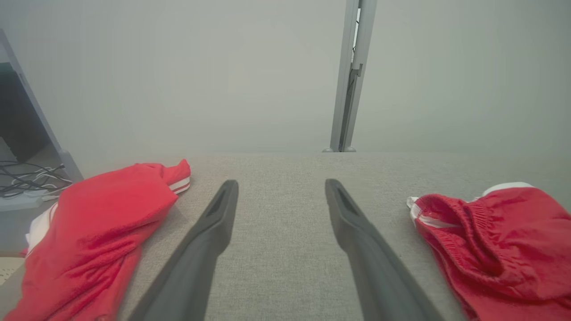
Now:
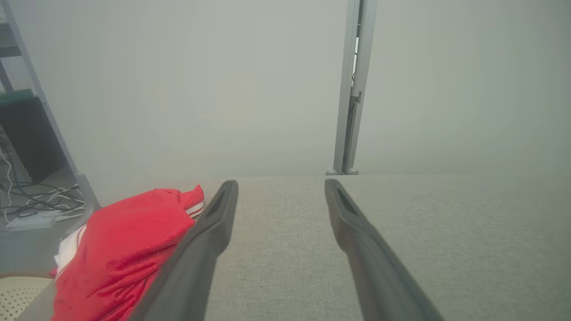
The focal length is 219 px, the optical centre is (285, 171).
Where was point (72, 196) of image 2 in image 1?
[59, 176]
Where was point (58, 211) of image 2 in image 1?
[44, 191]
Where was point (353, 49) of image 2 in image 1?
[355, 18]
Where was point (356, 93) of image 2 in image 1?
[356, 66]
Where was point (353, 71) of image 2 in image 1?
[354, 42]
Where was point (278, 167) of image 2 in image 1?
[272, 145]
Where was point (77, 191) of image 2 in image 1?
[64, 170]
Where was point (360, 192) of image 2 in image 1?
[359, 168]
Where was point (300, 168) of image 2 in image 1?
[295, 146]
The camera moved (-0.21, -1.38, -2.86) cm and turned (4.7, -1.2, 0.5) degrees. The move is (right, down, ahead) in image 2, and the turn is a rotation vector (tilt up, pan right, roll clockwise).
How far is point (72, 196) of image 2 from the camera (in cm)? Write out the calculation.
In image 1: (59, 176)
Lens distortion: too large to triangulate
Estimated depth ≈ 107.4 cm
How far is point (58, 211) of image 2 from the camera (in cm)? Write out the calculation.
In image 1: (44, 191)
Lens distortion: too large to triangulate
Estimated depth ≈ 95.8 cm
